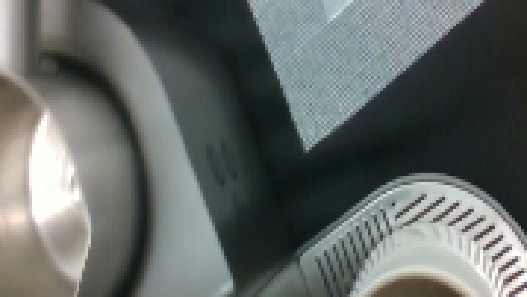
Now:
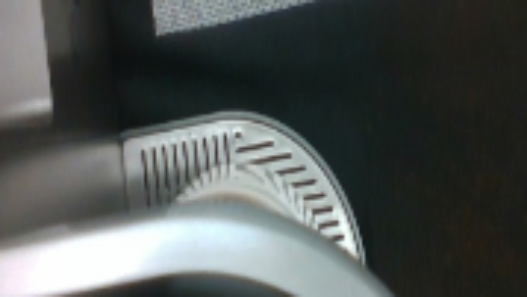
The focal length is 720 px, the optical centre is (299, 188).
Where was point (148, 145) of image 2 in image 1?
[320, 251]
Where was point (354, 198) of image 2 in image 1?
[515, 201]
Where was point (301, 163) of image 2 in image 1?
[455, 199]
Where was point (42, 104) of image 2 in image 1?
[226, 287]
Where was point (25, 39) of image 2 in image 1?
[202, 244]
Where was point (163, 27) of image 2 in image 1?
[310, 142]
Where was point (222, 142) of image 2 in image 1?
[381, 217]
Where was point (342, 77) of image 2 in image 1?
[477, 97]
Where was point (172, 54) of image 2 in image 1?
[322, 160]
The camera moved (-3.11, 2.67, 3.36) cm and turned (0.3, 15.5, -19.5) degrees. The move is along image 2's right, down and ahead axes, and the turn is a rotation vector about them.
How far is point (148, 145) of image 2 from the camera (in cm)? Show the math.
Same point in image 1: (320, 251)
Lens distortion: small, but non-square pixels can throw off triangulation
Estimated depth ≈ 39.7 cm
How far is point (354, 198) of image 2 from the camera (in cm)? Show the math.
Same point in image 1: (515, 201)
Lens distortion: small
Without the rotation = (515, 201) rotated by (-0.3, -15.5, 19.5) degrees = (301, 240)
Parallax in x = 301 - 354 = -53 px
Pixels from centre = 301 - 299 = 2 px
Depth = (focal length × move right - pixels from centre × move ahead) / parallax = (720 × (-3.11) - 2 × 3.36) / (-53) = (-2239.2 - 6.72) / (-53) = -2245.92 / (-53) = 42.4 cm
